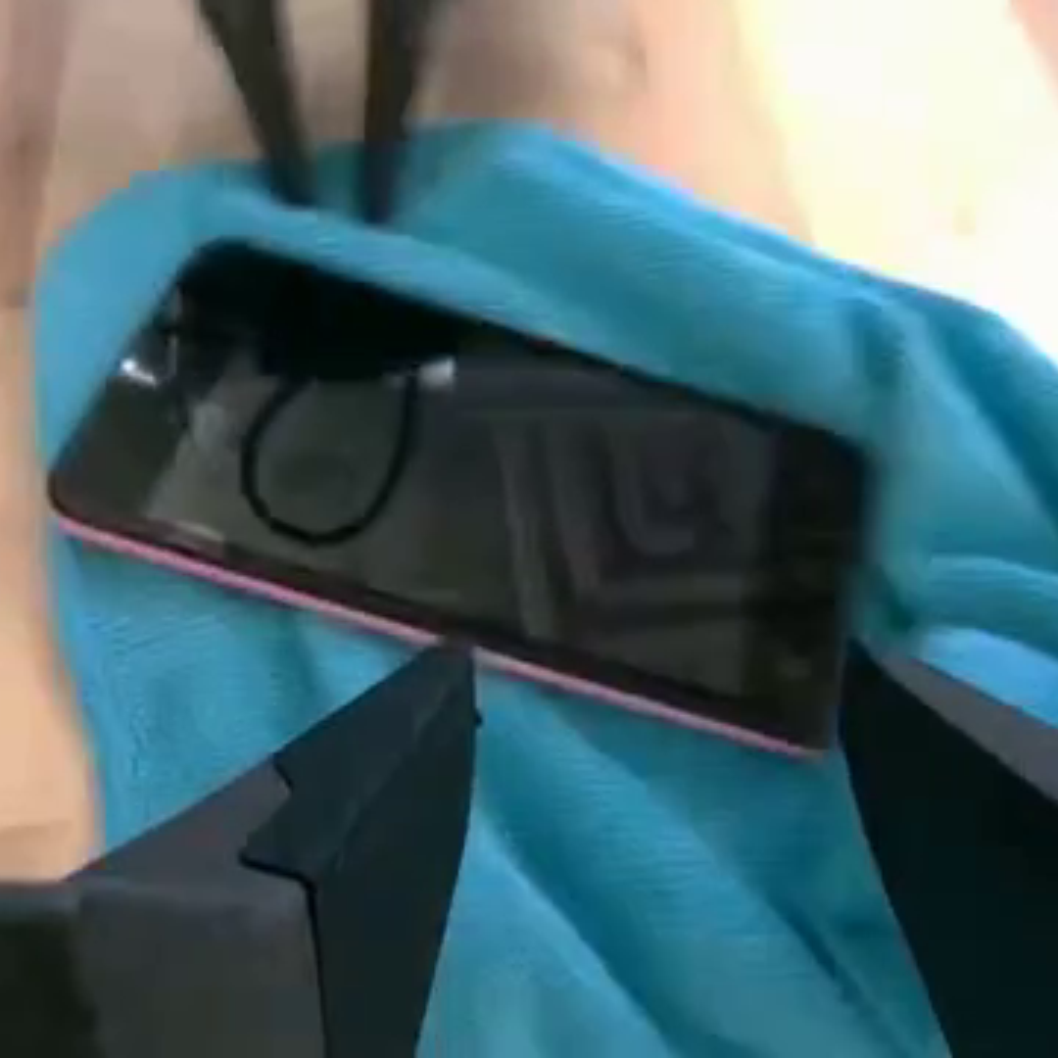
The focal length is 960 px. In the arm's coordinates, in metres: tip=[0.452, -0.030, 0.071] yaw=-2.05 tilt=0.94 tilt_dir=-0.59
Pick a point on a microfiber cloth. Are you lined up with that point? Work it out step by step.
Microfiber cloth: at (674, 927)
Going straight down, the gripper lands at: (605, 840)
Error right in the image ≈ 0.012 m
Error up in the image ≈ -0.014 m
Image right, in the arm's axes = (cos(yaw), sin(yaw)) = (cos(-2.05), sin(-2.05)) = (-0.461, -0.887)
Image up, in the arm's axes = (-sin(yaw), cos(yaw)) = (0.887, -0.461)
Move = error right × image right + error up × image up = 0.012 × (-0.461, -0.887) + (-0.014) × (0.887, -0.461) = (-0.018, -0.004) m
Target = tip + move = (0.452, -0.030) + (-0.018, -0.004) = (0.434, -0.034) m
Distance to move = √((-0.018)² + (-0.004)²) = 0.018 m
Lined up (within 0.02 m)? 0.018 < 0.02, so yes
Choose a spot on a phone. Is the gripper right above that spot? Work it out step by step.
Phone: at (348, 451)
Going straight down, the gripper lands at: (605, 840)
Error right in the image ≈ -0.054 m
Error up in the image ≈ 0.071 m
Image right, in the arm's axes = (cos(yaw), sin(yaw)) = (cos(-2.05), sin(-2.05)) = (-0.461, -0.887)
Image up, in the arm's axes = (-sin(yaw), cos(yaw)) = (0.887, -0.461)
Move = error right × image right + error up × image up = -0.054 × (-0.461, -0.887) + 0.071 × (0.887, -0.461) = (0.088, 0.015) m
Target = tip + move = (0.452, -0.030) + (0.088, 0.015) = (0.540, -0.015) m
Distance to move = √(0.088² + 0.015²) = 0.089 m
Lined up (within 0.02 m)? 0.089 ≥ 0.02, so no
